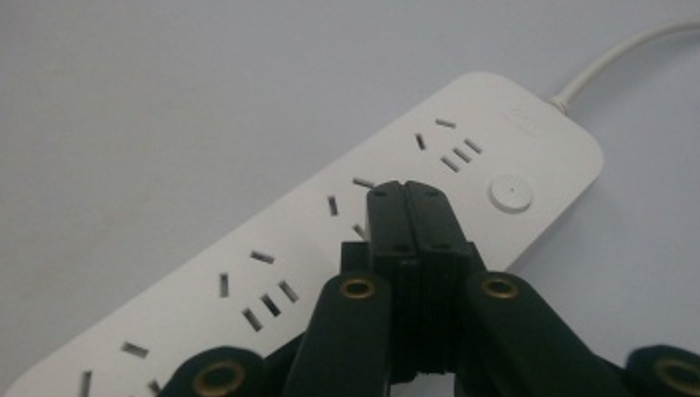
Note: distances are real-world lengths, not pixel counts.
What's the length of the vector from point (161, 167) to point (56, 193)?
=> 42 mm
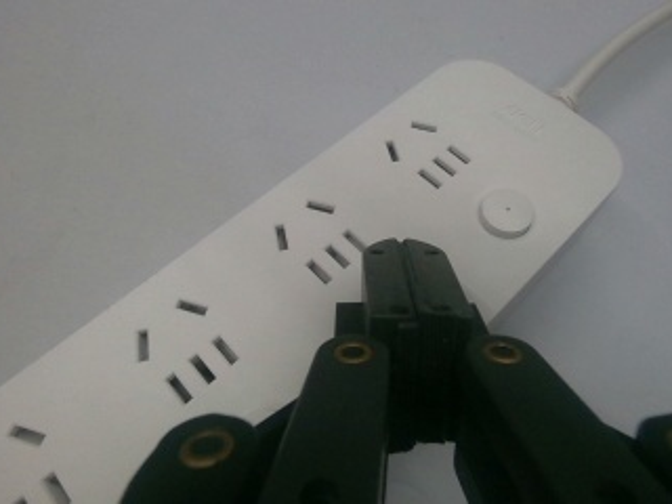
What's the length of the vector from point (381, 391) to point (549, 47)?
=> 197 mm
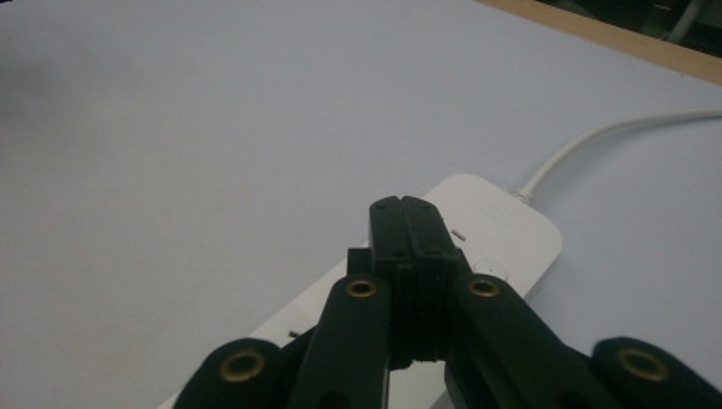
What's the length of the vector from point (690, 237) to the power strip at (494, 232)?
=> 129 mm
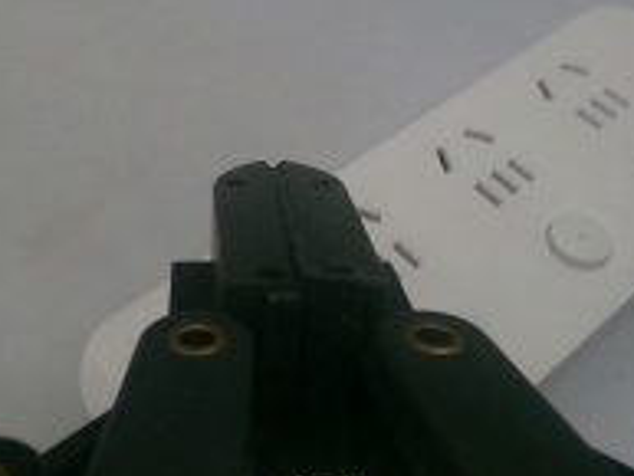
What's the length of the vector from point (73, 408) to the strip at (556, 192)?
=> 131 mm
